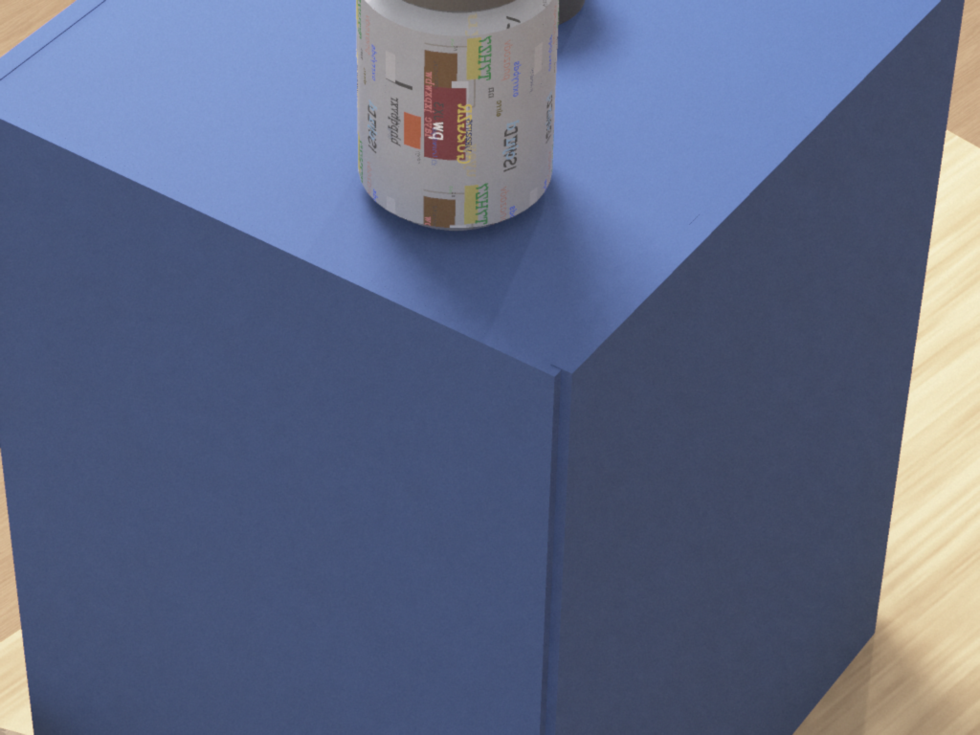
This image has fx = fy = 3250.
The camera is separated from point 75,429 by 110.4 cm.
Taking depth into account, point 344,630 and point 304,450 are 7.6 cm apart.
Of point 590,727 and point 11,627, the camera is farther from point 11,627.
The distance from the camera to point 656,19 is 107.3 cm.
The distance from the camera to point 388,222 comes out to 99.3 cm.
From where the picture was taken, point 344,630 is about 107.9 cm away.
